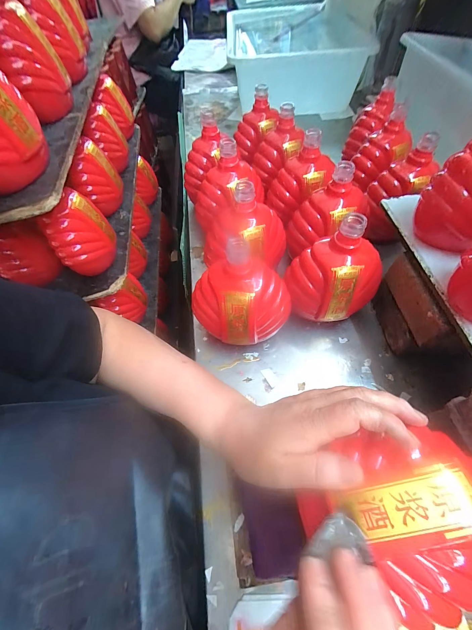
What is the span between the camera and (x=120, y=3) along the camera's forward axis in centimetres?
77.7

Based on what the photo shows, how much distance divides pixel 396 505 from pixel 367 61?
0.973 m

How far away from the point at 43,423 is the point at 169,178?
54.45 inches

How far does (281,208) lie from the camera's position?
48.0 centimetres

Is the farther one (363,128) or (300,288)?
(363,128)

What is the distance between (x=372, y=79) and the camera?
753mm

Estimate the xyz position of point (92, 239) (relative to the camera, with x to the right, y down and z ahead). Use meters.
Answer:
(-0.238, -0.125, 0.435)

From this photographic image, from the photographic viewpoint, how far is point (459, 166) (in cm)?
26.1

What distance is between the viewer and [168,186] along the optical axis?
134.8cm

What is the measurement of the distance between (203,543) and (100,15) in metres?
1.513

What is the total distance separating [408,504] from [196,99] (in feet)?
3.449

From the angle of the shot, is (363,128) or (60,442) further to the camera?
(363,128)

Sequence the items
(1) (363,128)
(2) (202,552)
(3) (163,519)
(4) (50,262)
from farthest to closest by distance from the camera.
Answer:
(1) (363,128) > (4) (50,262) > (2) (202,552) > (3) (163,519)

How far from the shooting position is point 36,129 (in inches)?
12.64

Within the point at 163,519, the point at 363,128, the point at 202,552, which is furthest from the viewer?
the point at 363,128

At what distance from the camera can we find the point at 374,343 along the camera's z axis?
391 millimetres

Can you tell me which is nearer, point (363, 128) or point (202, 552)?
point (202, 552)

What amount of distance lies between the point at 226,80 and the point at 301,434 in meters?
1.067

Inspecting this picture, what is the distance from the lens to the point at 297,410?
21.5 centimetres

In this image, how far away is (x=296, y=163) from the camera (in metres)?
0.427

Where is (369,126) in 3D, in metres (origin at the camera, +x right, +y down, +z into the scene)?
(0.259, -0.366, 0.509)

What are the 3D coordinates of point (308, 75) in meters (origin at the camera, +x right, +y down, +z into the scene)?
(0.166, -0.549, 0.601)

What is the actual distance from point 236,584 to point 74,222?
50.6 centimetres
